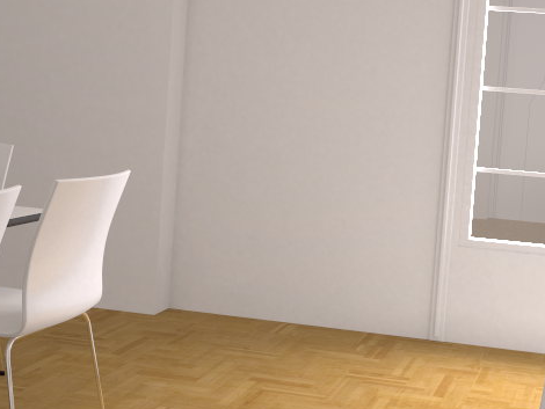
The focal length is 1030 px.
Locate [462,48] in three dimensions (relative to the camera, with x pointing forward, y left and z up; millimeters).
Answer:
(5022, -941, 779)

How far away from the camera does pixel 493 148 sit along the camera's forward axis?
16.7 ft

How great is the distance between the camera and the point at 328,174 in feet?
17.4

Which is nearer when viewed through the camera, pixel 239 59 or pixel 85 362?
pixel 85 362

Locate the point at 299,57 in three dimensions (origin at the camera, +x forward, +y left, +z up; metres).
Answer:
(5.31, -0.14, 0.76)

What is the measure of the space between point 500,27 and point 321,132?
106cm

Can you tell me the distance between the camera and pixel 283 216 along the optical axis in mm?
5417

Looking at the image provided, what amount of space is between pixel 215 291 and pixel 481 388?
5.58ft

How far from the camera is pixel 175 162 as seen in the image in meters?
5.55

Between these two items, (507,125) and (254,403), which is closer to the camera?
(254,403)

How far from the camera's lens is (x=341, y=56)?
524 cm

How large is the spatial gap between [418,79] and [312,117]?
0.59m

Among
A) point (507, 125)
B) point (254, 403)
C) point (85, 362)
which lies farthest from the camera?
point (507, 125)

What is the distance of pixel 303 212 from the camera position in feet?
17.7

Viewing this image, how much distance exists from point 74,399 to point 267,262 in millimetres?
1629

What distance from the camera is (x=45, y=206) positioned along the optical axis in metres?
3.11

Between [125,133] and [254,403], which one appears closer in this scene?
[254,403]

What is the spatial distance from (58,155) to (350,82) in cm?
160

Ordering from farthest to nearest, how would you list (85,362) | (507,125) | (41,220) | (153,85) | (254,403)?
1. (153,85)
2. (507,125)
3. (85,362)
4. (254,403)
5. (41,220)

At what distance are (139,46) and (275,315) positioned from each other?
157 centimetres

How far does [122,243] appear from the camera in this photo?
552cm

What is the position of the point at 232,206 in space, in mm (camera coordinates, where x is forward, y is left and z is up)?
(5500, 206, -10)

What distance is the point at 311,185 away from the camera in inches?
211
